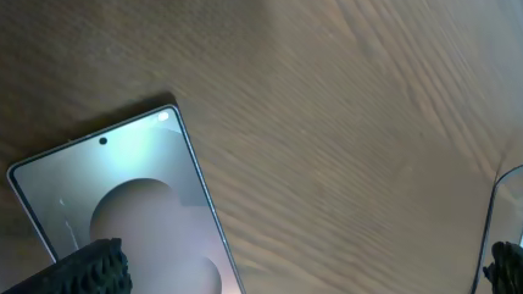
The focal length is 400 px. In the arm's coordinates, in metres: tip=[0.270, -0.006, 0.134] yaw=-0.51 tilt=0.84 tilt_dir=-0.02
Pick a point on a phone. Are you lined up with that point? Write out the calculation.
Phone: at (115, 186)
Going straight down, the gripper lands at: (121, 173)
Offset right in the picture ≈ -0.002 m
Offset up in the picture ≈ -0.006 m
Picture right, in the arm's axes = (cos(yaw), sin(yaw)) = (cos(-0.51), sin(-0.51)) = (0.873, -0.488)
Picture up, in the arm's axes = (-sin(yaw), cos(yaw)) = (0.488, 0.873)
Move = offset right × picture right + offset up × picture up = -0.002 × (0.873, -0.488) + (-0.006) × (0.488, 0.873) = (-0.005, -0.004) m
Target = tip + move = (0.270, -0.006) + (-0.005, -0.004) = (0.265, -0.010) m
Length of the move = √((-0.005)² + (-0.004)²) = 0.006 m
Lined up (within 0.02 m)? 0.006 < 0.02, so yes
